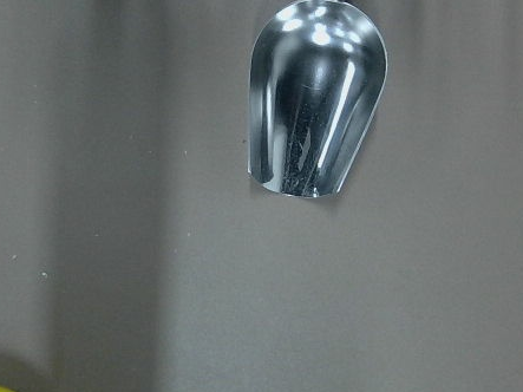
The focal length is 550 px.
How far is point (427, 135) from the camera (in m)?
0.43
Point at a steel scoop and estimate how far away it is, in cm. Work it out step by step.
Pixel: (314, 111)
Opposite edges: (265, 27), (378, 30)
Size in the image = √((378 - 265)² + (30 - 27)²) = 113 px
Real size ≈ 8.1 cm
Depth = focal length × real size / size in the image = 550 × 8.1 / 113 = 39.4 cm
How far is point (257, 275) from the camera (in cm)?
42.6
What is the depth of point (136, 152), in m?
0.42
